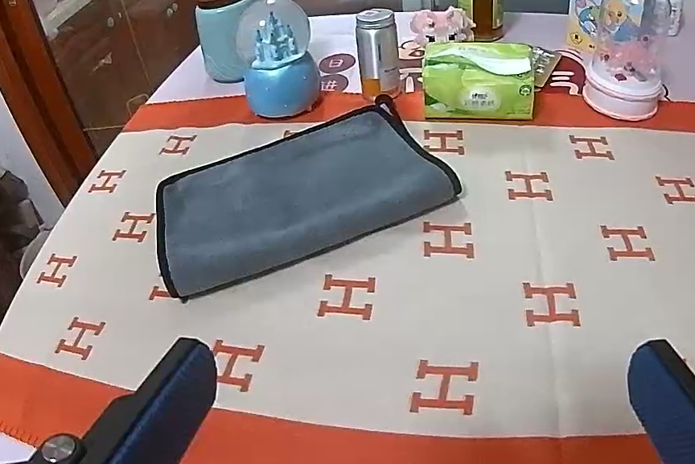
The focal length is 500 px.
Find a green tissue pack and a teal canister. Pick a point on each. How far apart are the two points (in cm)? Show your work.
Green tissue pack: pixel (470, 80), depth: about 56.6 cm
Teal canister: pixel (220, 8), depth: about 63.6 cm
Gap in the image plane: about 37.3 cm
Depth gap = 63.6 - 56.6 = 7.0 cm
Straight-line distance = sqrt(gap in the image plane^2 + depth gap^2) = sqrt(37.3^2 + 7.0^2) = 38.0 cm
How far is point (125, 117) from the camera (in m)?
1.17
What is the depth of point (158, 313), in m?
0.41
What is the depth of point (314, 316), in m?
0.41
